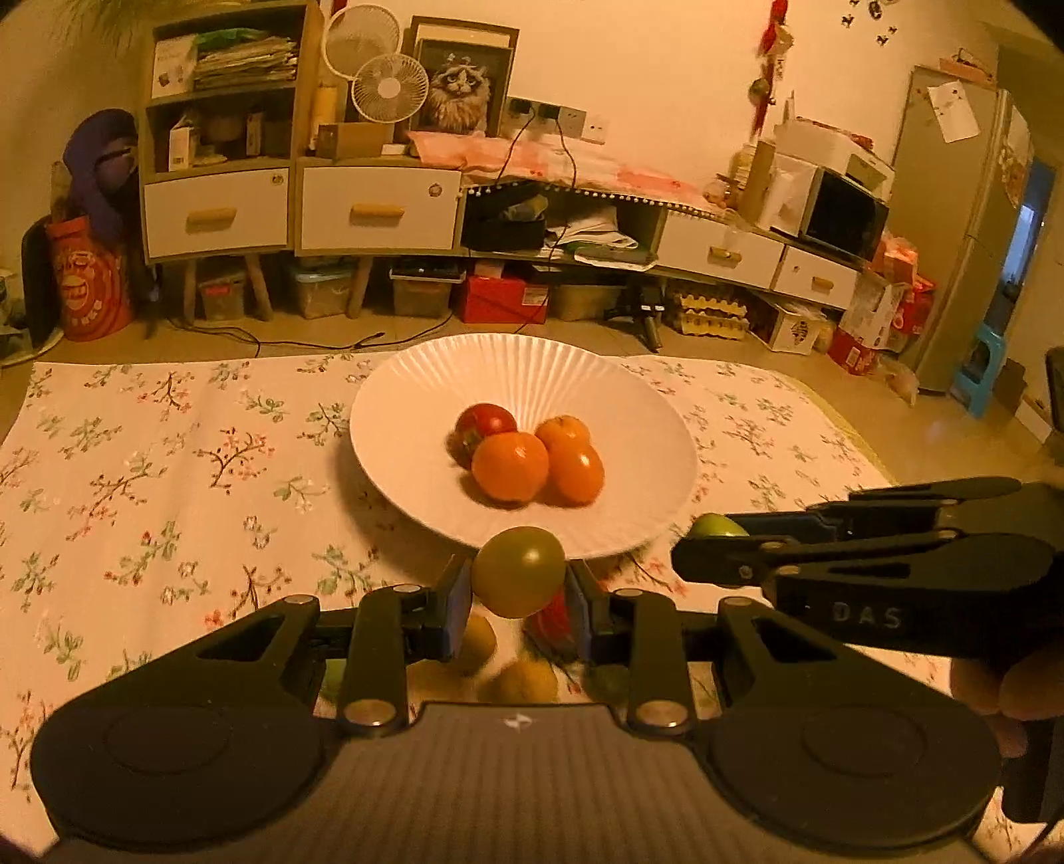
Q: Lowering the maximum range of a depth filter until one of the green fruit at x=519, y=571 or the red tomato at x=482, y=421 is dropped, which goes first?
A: the red tomato
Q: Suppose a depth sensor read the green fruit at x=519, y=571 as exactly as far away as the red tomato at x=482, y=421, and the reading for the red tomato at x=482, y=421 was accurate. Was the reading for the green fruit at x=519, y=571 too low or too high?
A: too high
